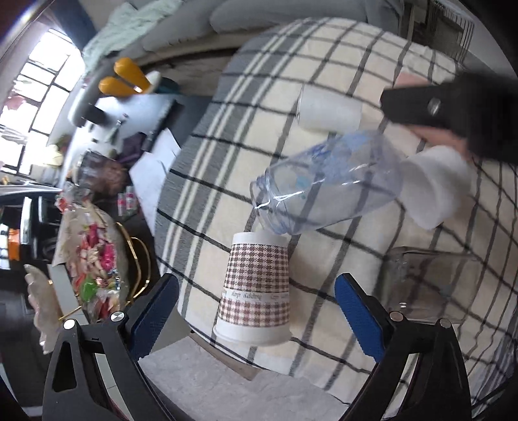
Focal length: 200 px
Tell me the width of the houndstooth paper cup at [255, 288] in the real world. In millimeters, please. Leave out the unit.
57
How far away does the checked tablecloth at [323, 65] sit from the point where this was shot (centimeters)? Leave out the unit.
21.1
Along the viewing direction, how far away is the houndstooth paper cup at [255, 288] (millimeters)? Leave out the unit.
150
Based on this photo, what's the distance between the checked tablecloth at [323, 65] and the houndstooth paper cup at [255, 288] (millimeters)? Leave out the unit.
301
